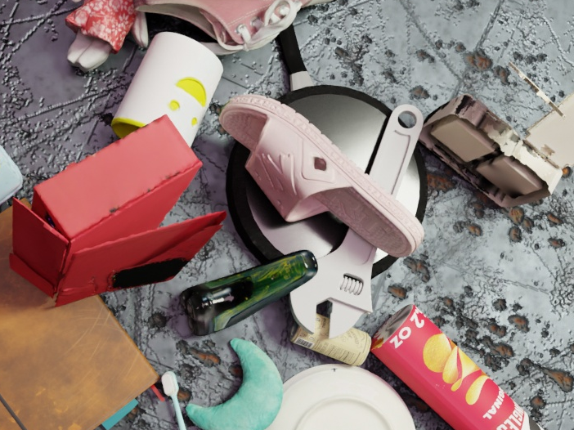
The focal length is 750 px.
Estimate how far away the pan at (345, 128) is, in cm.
82.2
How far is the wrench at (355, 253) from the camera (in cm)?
79.1
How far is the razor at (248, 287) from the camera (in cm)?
75.8
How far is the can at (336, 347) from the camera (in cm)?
80.0
